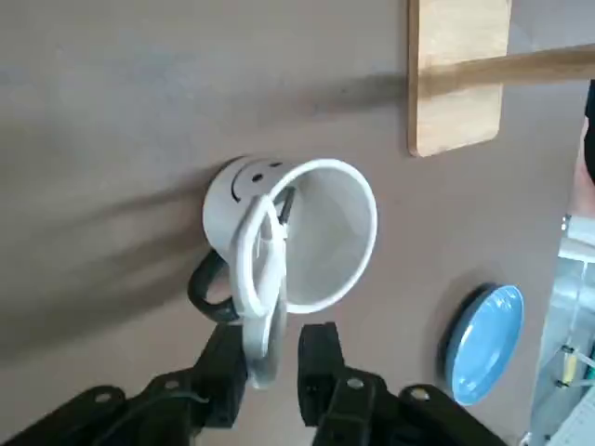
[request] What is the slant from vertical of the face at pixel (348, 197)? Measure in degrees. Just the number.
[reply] 10
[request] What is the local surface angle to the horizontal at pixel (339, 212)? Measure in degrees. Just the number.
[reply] 82
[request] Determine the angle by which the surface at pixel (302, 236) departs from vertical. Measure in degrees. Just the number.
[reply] 11
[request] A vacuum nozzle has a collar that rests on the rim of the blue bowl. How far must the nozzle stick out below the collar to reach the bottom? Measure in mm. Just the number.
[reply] 19
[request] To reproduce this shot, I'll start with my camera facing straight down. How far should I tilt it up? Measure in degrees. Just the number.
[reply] 38
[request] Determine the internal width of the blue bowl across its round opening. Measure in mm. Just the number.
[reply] 184
